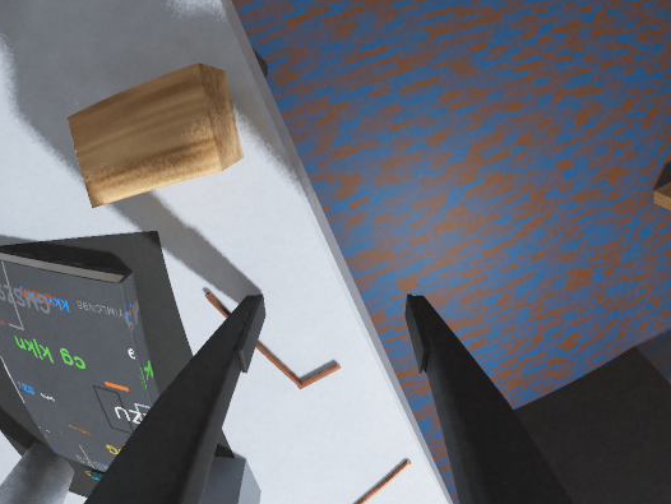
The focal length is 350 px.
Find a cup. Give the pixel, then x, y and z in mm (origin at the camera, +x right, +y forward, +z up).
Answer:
[47,491], at (-244, 174, -202)

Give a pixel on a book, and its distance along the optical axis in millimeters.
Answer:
(68, 347), 140 millimeters

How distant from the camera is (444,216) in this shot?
1.061 m

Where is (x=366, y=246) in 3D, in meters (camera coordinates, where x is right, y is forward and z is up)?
(0.098, 1.099, 0.016)

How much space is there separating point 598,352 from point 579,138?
1084mm

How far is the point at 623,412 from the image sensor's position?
1.106 meters

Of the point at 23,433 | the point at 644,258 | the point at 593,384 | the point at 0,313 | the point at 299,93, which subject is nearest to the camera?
the point at 0,313

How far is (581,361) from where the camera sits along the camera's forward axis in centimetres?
135.8

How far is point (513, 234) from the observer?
108.7 centimetres

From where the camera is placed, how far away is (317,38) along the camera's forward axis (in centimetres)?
84.6

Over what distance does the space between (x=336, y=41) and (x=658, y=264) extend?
1.685 metres

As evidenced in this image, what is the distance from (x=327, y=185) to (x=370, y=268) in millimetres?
306

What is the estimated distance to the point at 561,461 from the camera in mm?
1098

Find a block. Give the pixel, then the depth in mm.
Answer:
[156, 134], 87 mm

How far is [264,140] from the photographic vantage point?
11.6 cm

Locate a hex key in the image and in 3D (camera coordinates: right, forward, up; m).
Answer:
(274, 359), at (-0.027, 0.151, -0.048)

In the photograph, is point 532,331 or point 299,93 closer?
point 299,93

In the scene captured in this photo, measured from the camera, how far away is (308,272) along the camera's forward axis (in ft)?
0.447

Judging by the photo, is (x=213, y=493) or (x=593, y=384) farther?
(x=593, y=384)

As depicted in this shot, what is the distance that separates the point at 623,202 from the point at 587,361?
0.818 metres

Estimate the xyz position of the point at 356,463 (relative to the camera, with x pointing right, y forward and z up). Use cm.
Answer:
(1.2, 19.1, -13.2)
